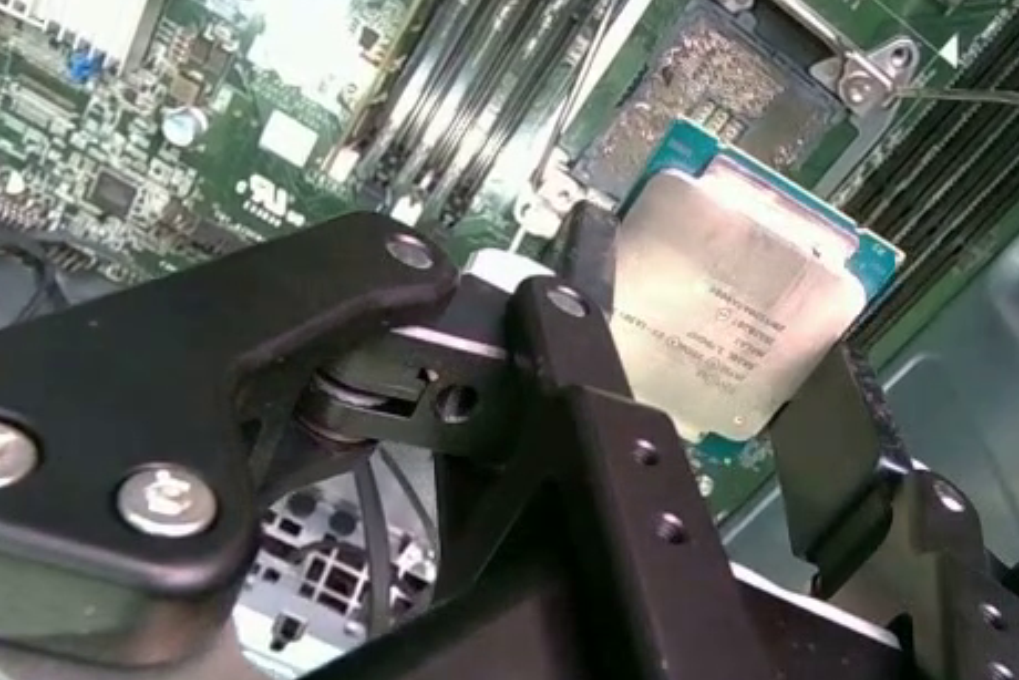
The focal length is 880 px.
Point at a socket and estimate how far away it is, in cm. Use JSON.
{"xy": [714, 87], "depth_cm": 23.3}
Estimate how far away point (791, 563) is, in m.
0.276
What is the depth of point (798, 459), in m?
0.152
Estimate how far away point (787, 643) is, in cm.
8.7
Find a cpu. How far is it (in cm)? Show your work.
Location: (740, 311)
Edge pixels: (619, 228), (823, 357)
Apparent span = √((823 − 619)² + (357 − 228)²) = 241 px
True span ≈ 4.3 cm
Depth = focal length × true span / apparent span = 880 × 4.3 / 241 = 15.7 cm
